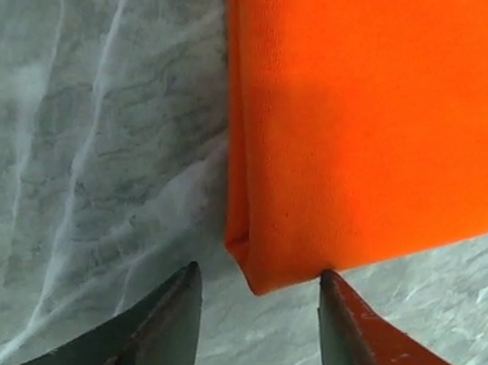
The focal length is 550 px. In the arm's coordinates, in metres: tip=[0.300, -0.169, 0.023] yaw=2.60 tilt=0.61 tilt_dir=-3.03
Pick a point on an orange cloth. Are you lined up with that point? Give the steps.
Orange cloth: at (467, 55)
Going straight down, the gripper lands at: (258, 280)
Error right in the picture ≈ 0.063 m
Error up in the picture ≈ 0.054 m
Picture right, in the arm's axes = (cos(yaw), sin(yaw)) = (cos(2.60), sin(2.60)) = (-0.857, 0.516)
Picture up, in the arm's axes = (-sin(yaw), cos(yaw)) = (-0.516, -0.857)
Move = error right × picture right + error up × picture up = 0.063 × (-0.857, 0.516) + 0.054 × (-0.516, -0.857) = (-0.082, -0.014) m
New position = tip + move = (0.300, -0.169) + (-0.082, -0.014) = (0.218, -0.183) m
Distance to move = √((-0.082)² + (-0.014)²) = 0.083 m
Lined up (within 0.02 m)? 0.083 ≥ 0.02, so no
